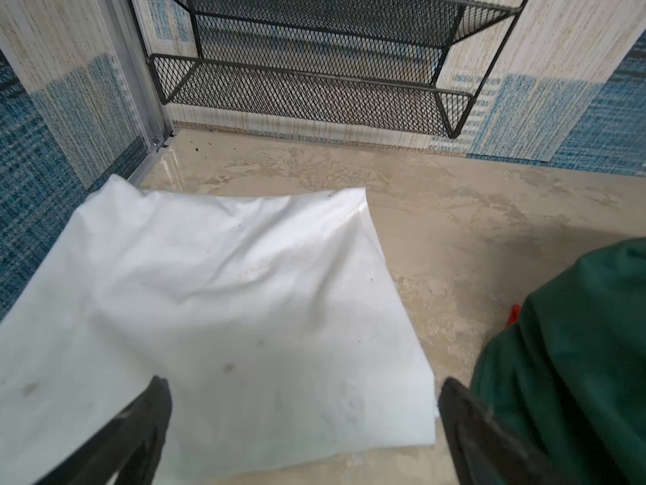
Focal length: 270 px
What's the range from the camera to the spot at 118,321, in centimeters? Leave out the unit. 19.1
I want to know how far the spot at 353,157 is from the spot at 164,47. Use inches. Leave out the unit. 11.6
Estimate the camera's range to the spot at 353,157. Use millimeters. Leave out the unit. 399
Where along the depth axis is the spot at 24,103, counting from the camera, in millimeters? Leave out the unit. 236
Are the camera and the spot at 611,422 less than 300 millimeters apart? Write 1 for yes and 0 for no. 1
